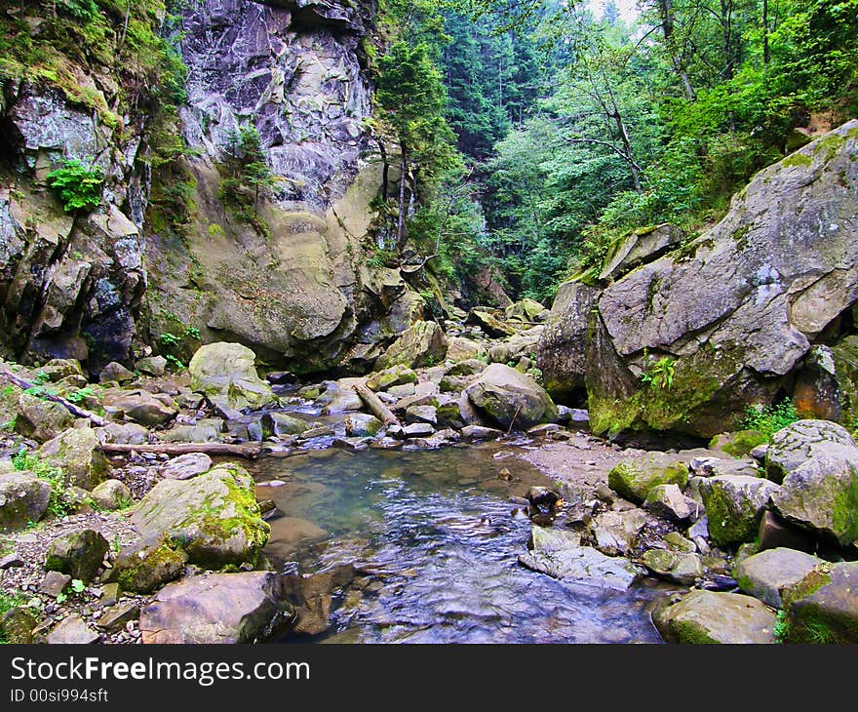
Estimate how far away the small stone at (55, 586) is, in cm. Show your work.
Opposite edges: (60, 572), (48, 596)
Physical size ≈ 20.7 cm
Size in pixels = √((60 - 48)² + (596 - 572)²) = 27 px
Focal length ≈ 490 px
Distance from the camera = focal length × physical size / size in pixels = 490 × 20.7 / 27 = 375.7 cm
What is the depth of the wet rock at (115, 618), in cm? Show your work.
Opposite edges: (98, 629), (137, 603)
Physical size ≈ 35.0 cm
Size in pixels = √((137 - 98)² + (629 - 603)²) = 47 px
Distance from the camera = focal length × physical size / size in pixels = 490 × 35.0 / 47 = 364.9 cm
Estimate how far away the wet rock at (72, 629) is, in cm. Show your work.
Opposite edges: (46, 635), (101, 635)
Physical size ≈ 38.5 cm
Size in pixels = 101 - 46 = 55 px
Distance from the camera = focal length × physical size / size in pixels = 490 × 38.5 / 55 = 343.0 cm
